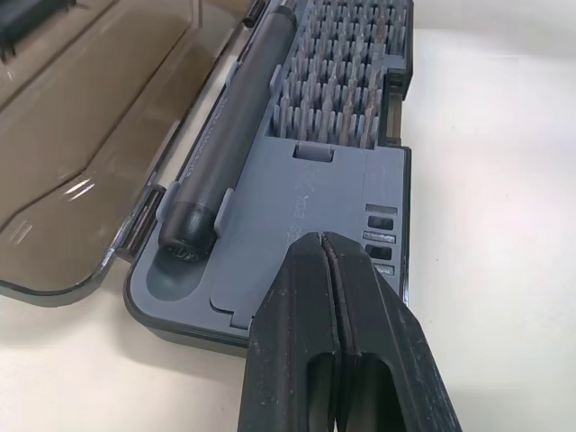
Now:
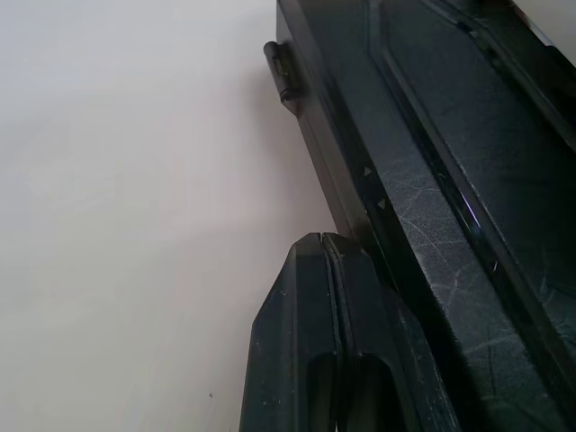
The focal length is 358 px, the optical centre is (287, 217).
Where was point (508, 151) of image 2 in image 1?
out of view
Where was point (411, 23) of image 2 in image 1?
out of view
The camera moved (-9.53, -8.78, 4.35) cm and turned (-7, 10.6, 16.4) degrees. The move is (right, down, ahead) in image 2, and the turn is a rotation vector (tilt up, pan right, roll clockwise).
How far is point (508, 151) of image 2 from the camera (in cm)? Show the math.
In image 1: out of view, so can't triangulate
Estimated depth ≈ 8.4 cm
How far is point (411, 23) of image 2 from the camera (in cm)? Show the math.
In image 1: out of view, so can't triangulate
Estimated depth ≈ 10.3 cm
